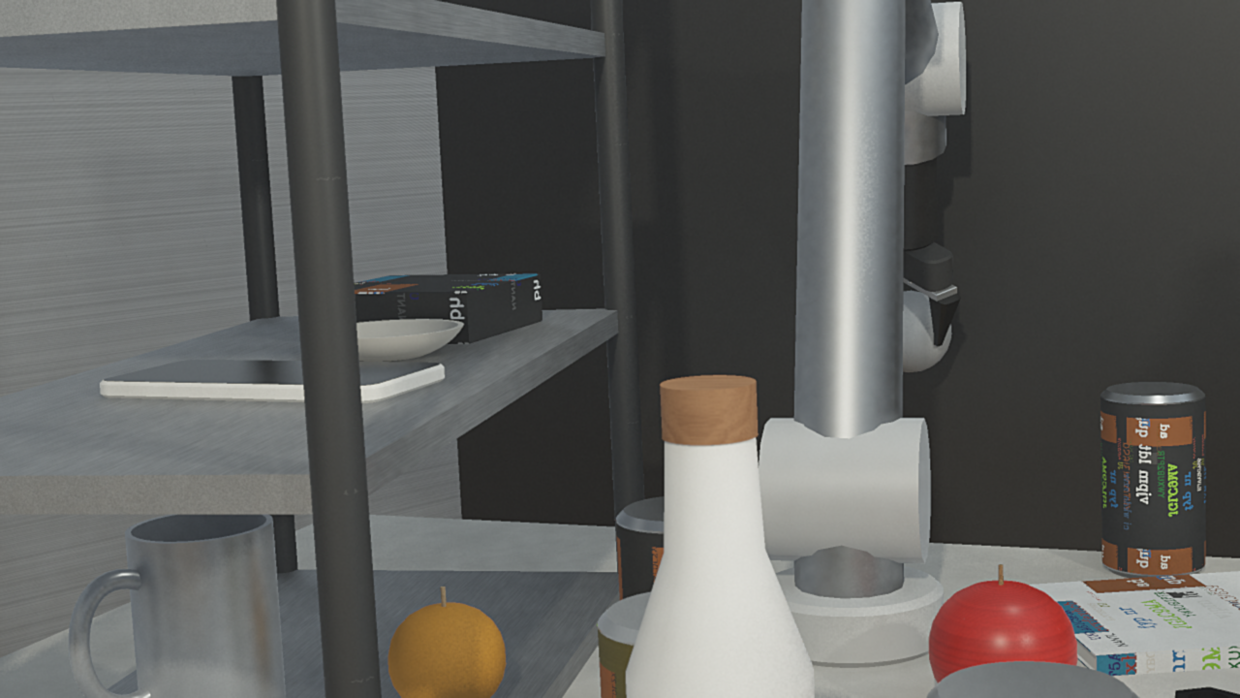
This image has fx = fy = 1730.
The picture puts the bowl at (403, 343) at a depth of 35.6 inches.
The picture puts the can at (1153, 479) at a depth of 43.8 inches.
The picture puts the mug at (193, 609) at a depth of 33.0 inches.
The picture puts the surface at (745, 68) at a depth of 59.1 inches.
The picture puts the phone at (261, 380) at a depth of 32.0 inches.
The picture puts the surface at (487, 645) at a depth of 34.3 inches.
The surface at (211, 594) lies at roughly 33.1 inches from the camera.
